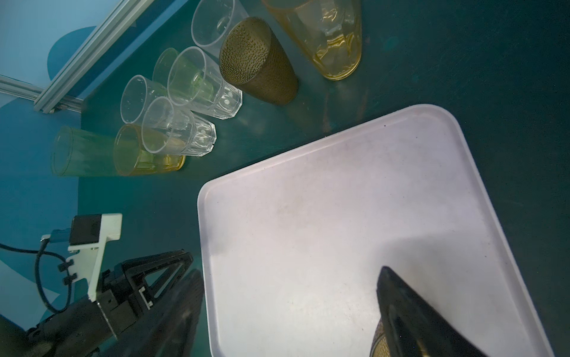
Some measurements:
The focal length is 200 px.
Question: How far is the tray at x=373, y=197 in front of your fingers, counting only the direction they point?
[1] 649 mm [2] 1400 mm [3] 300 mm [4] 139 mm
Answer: [4] 139 mm

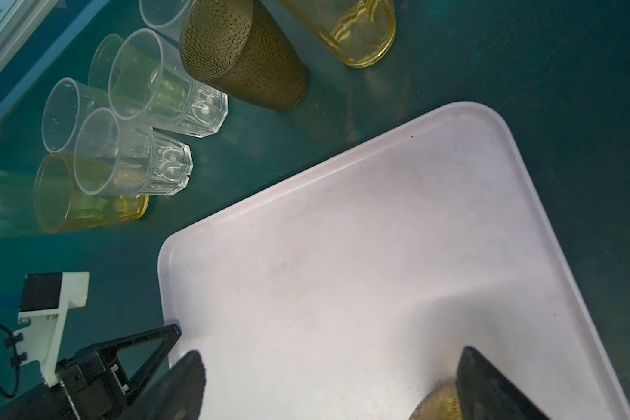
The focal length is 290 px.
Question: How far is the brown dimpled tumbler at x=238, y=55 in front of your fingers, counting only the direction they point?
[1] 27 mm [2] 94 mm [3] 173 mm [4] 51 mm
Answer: [3] 173 mm

